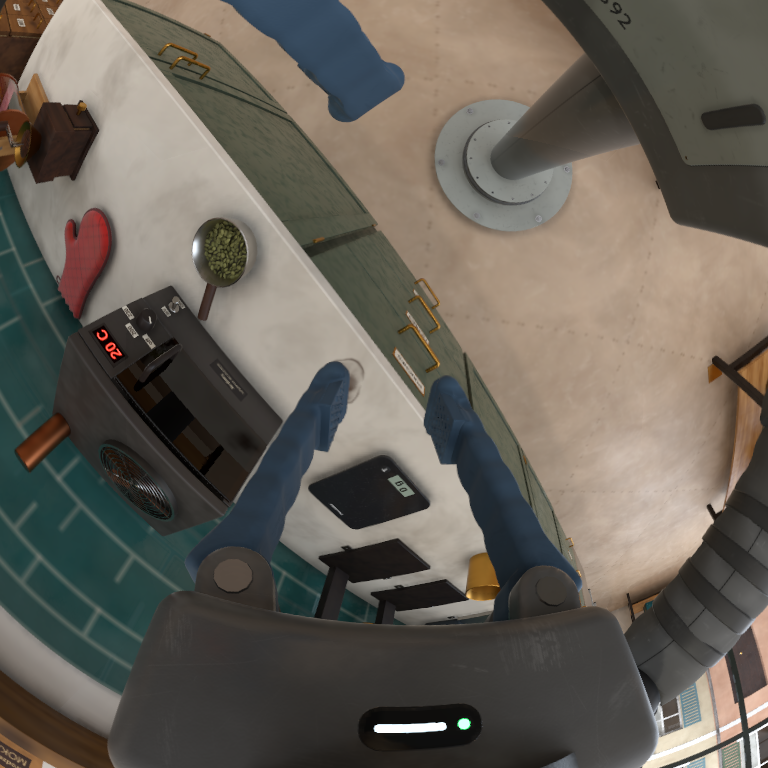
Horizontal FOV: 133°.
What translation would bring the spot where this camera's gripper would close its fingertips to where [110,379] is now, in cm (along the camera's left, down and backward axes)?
(37.4, -1.3, -16.5)

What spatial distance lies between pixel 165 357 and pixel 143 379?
0.146 ft

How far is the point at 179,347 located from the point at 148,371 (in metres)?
0.066

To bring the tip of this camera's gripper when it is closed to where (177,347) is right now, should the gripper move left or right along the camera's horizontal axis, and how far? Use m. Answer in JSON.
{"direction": "left", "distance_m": 0.299}

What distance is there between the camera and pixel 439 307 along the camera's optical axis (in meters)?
1.357

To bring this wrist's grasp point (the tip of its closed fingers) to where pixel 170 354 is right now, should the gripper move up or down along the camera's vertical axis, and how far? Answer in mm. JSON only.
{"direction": "up", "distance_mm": 49}

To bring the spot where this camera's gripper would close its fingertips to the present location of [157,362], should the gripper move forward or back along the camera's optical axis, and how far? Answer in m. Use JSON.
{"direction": "forward", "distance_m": 0.194}

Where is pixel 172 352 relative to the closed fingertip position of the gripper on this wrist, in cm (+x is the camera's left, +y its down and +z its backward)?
(30.1, -5.2, -22.3)

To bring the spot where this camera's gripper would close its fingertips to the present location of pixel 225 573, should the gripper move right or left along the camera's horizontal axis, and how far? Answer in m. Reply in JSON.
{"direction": "left", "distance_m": 0.037}

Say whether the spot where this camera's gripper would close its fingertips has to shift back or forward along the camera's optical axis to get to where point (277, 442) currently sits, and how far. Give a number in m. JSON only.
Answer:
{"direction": "back", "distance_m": 0.066}

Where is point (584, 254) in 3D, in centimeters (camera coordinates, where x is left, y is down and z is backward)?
(-83.2, -53.8, -112.3)

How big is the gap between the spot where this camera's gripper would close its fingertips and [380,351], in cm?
36.7

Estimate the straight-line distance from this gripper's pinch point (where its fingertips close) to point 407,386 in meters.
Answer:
0.427

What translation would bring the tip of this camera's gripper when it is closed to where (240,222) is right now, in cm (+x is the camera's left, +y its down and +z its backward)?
(21.6, -24.8, -24.3)

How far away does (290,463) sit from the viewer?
104mm

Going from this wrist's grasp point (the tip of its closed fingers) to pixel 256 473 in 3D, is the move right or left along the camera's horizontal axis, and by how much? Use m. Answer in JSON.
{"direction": "left", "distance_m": 0.042}

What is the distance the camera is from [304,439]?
119 mm

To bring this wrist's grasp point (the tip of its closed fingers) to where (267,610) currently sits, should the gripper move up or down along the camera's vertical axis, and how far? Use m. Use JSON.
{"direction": "down", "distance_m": 0.035}

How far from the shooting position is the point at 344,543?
796 mm
